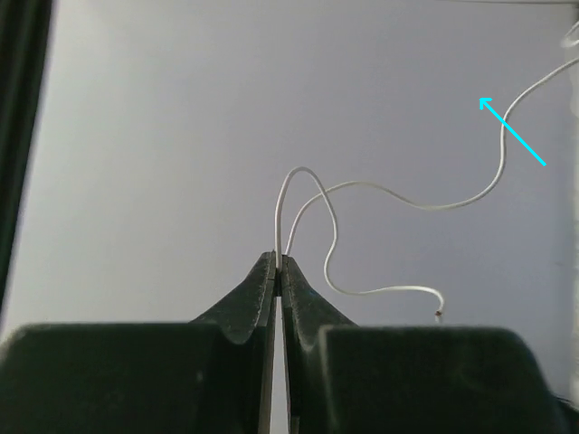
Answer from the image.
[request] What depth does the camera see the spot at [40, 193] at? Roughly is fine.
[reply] 67 cm.
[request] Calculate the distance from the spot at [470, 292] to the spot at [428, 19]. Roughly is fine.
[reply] 50 cm.
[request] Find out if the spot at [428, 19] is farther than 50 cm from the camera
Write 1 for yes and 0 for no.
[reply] 1
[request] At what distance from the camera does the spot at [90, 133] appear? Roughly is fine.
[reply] 67 cm.
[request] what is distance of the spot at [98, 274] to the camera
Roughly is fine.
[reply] 64 cm.
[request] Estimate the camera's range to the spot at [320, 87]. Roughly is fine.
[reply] 65 cm.
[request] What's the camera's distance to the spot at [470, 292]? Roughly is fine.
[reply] 59 cm.
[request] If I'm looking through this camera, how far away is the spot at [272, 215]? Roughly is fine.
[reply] 63 cm.
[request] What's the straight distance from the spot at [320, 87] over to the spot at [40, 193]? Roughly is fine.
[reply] 57 cm.
